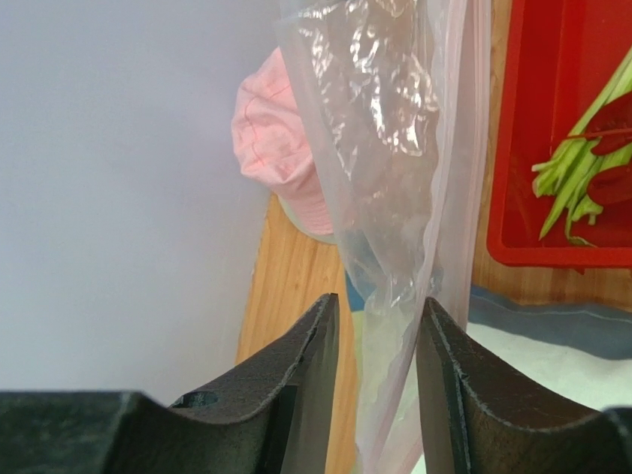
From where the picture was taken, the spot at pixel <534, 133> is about 421mm away.
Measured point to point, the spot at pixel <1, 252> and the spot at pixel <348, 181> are 503mm apart.
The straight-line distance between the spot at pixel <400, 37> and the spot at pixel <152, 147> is 549mm.
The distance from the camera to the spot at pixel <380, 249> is 131mm.
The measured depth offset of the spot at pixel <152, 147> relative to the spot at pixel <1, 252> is 100mm.
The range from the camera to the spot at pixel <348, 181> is 128mm.
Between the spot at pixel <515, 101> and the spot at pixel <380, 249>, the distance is 331mm.
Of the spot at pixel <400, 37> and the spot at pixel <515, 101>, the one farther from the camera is the spot at pixel <515, 101>.
